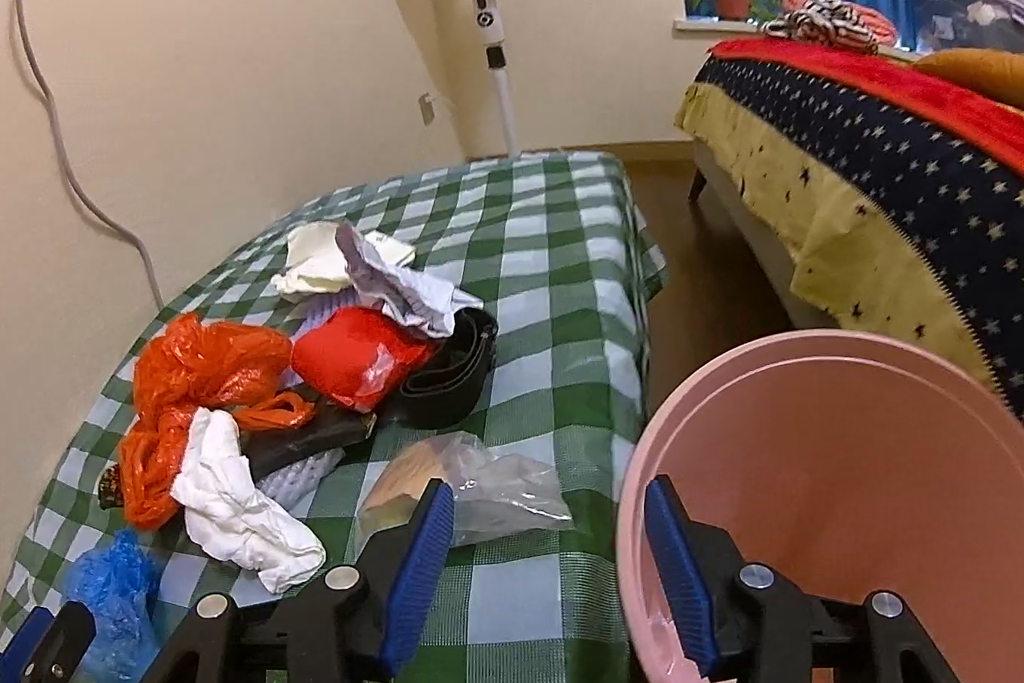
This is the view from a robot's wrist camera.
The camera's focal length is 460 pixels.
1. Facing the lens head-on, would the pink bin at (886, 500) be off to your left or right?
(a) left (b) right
a
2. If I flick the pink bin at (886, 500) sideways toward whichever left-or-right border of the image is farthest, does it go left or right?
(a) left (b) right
a
